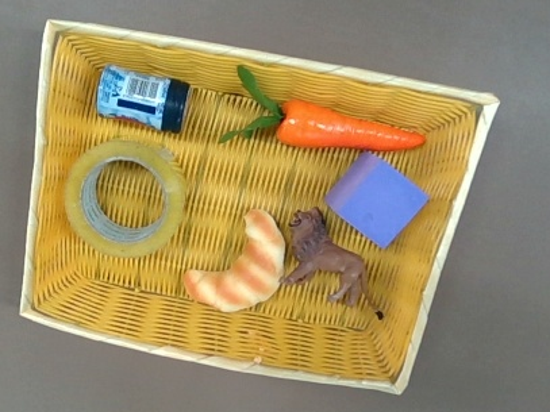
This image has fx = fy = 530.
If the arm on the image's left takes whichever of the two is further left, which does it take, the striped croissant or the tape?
the tape
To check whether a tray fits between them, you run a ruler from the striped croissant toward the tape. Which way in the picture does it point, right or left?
left
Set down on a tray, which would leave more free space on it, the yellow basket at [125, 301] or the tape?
the tape
